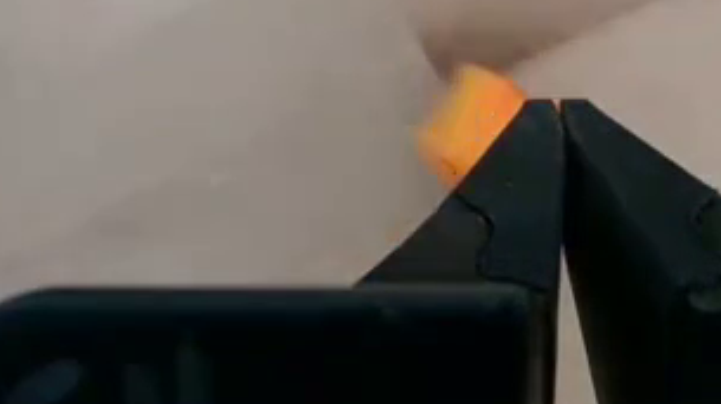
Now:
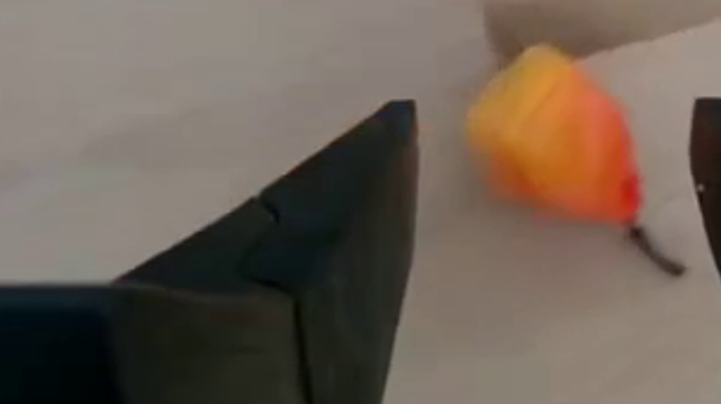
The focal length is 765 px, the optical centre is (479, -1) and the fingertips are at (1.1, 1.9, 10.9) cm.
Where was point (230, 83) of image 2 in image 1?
[202, 146]
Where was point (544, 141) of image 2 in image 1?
[479, 149]
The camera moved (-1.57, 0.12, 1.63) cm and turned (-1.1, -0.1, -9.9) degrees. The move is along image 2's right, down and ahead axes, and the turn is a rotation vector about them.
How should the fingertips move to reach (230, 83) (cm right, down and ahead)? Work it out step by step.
Same point in image 1: (202, 146)
Lens distortion: small
Corrected for the turn = (202, 146) rotated by (1.1, 0.1, 9.9) degrees = (184, 81)
Parallax in x = 184 - 230 = -46 px
Pixels from centre = 184 - 479 = -295 px
Depth = (focal length × move right - pixels from centre × move ahead) / parallax = (765 × (-1.57) - (-295) × 1.63) / (-46) = (-1201.05 - (-480.85)) / (-46) = -720.2 / (-46) = 15.7 cm
Right of the camera = (x - centre x) × depth / focal length = (230 - 479) × 15.7 / 765 = -5.1 cm
Down from the camera = (y - centre y) × depth / focal length = (83 - (-1)) × 15.7 / 765 = 1.7 cm
From the fingertips = (right, down, depth) - fingertips = (-5.1, 1.7, 15.7) - (1.1, 1.9, 10.9) = (-6.2, -0.2, 4.8) cm
Would closing now pinch that exact spot? no
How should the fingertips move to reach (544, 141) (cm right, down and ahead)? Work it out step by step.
Same point in image 1: (479, 149)
Lens distortion: small
Corrected for the turn = (479, 149) rotated by (1.1, 0.1, 9.9) degrees = (456, 132)
Parallax in x = 456 - 544 = -88 px
Pixels from centre = 456 - 479 = -23 px
Depth = (focal length × move right - pixels from centre × move ahead) / parallax = (765 × (-1.57) - (-23) × 1.63) / (-88) = (-1201.05 - (-37.49)) / (-88) = -1163.56 / (-88) = 13.2 cm
Right of the camera = (x - centre x) × depth / focal length = (544 - 479) × 13.2 / 765 = 1.1 cm
Down from the camera = (y - centre y) × depth / focal length = (141 - (-1)) × 13.2 / 765 = 2.5 cm
From the fingertips = (right, down, depth) - fingertips = (1.1, 2.5, 13.2) - (1.1, 1.9, 10.9) = (0.0, 0.6, 2.3) cm
Would closing now pinch that exact spot? no
